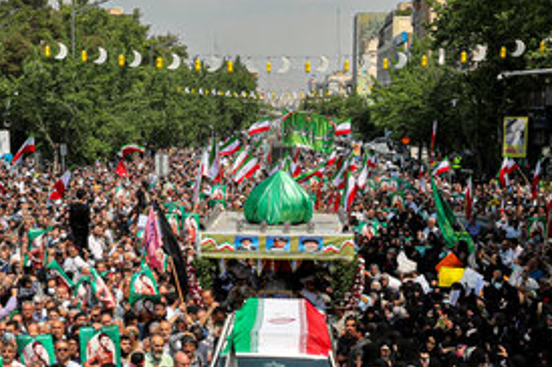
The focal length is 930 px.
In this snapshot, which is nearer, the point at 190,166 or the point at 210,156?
the point at 210,156

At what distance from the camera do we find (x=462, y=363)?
36.0 feet

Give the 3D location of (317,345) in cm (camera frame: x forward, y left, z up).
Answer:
(1017, -45, -177)

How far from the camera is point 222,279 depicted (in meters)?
19.5

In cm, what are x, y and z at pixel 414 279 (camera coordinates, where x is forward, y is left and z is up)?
(1697, -244, -172)

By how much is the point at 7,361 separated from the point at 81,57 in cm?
3827

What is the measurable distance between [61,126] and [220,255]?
27884mm

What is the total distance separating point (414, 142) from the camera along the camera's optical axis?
60.9 metres

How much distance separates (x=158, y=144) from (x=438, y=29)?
3834 cm

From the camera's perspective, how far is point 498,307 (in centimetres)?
1559

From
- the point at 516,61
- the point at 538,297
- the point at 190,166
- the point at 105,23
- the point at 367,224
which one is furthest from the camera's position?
the point at 105,23

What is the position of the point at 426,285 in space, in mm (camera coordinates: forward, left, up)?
(17784, -2784, -1915)

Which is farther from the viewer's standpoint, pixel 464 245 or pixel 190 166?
pixel 190 166

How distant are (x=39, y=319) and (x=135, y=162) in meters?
41.5

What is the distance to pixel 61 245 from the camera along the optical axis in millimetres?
19882

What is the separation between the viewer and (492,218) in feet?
103

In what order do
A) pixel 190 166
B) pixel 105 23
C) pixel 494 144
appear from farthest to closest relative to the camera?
pixel 105 23 → pixel 190 166 → pixel 494 144

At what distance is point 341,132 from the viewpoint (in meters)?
38.9

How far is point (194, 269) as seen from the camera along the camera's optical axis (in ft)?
64.5

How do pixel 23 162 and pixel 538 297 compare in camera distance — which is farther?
pixel 23 162

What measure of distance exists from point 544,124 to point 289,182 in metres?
34.4

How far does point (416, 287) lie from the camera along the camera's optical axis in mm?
16160

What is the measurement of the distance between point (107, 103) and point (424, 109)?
1845 cm
